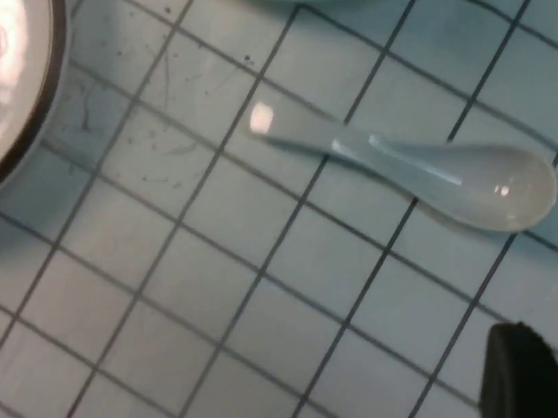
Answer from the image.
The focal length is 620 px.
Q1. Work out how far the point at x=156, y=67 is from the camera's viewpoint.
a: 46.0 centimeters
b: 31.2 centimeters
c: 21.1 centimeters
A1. b

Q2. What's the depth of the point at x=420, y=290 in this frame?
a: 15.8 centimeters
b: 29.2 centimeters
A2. b

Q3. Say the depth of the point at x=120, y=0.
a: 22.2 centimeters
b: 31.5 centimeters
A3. b

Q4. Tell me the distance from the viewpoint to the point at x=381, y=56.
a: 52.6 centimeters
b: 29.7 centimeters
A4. b

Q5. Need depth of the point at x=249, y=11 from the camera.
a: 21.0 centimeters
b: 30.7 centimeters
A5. b

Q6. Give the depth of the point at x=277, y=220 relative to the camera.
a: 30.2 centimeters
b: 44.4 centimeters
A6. a

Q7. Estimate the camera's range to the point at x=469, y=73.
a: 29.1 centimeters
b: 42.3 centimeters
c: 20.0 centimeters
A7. a

